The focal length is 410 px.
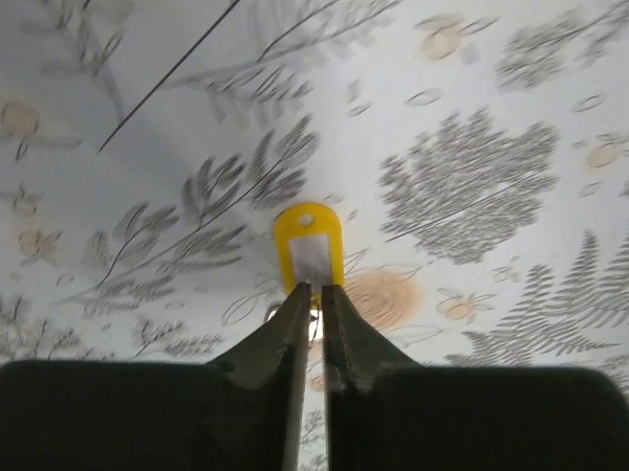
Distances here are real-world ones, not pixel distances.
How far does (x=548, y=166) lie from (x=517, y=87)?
0.03m

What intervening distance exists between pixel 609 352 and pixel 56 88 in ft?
0.89

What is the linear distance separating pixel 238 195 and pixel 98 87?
4.5 cm

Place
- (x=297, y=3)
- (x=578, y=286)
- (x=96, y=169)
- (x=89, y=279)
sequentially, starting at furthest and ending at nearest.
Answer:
(x=578, y=286) > (x=89, y=279) > (x=96, y=169) > (x=297, y=3)

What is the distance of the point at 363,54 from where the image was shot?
0.10 m

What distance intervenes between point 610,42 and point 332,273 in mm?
105

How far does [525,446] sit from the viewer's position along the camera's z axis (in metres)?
0.03

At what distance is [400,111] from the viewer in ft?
0.37

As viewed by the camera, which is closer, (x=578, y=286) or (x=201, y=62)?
(x=201, y=62)

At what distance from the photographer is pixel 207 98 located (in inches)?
4.12

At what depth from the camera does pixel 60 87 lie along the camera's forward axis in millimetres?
99

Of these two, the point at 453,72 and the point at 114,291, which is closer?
the point at 453,72

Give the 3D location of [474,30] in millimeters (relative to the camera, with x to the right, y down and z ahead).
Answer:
(40, -51, 101)

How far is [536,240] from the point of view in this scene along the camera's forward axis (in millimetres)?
152

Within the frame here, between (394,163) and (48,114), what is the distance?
3.68 inches

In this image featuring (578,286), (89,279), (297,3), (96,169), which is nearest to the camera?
(297,3)

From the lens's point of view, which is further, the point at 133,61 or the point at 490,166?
the point at 490,166

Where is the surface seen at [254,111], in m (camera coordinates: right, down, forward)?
(-0.016, -0.033, 0.108)

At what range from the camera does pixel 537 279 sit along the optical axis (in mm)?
167

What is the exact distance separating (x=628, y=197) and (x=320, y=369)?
14.3 cm

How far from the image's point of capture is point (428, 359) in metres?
0.20

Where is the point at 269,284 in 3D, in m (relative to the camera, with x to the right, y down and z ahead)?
(-0.016, 0.018, 0.150)

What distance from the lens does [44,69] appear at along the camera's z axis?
96 mm
